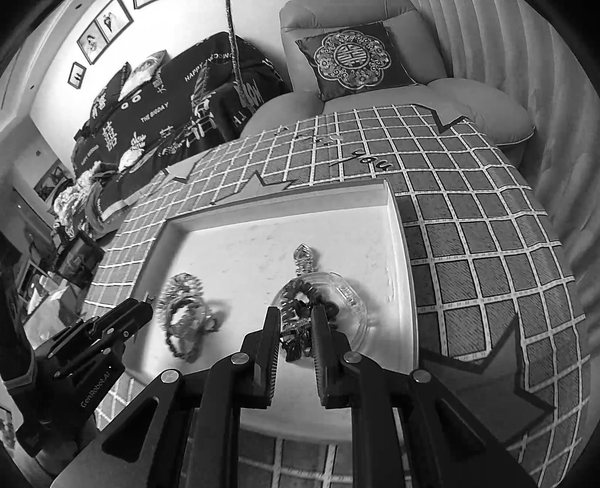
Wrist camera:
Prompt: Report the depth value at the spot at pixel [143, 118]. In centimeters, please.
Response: 126.5 cm

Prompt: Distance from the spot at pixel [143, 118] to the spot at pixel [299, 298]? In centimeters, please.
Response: 193.8 cm

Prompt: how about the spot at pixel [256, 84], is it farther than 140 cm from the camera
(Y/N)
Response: N

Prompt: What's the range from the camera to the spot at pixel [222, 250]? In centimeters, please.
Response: 26.1 cm

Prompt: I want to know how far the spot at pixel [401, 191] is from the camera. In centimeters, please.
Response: 22.9 cm

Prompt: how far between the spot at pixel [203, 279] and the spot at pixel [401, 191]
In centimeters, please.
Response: 24.1 cm

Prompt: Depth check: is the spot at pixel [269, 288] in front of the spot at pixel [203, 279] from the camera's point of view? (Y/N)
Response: Y

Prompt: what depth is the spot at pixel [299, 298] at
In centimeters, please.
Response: 18.2 cm

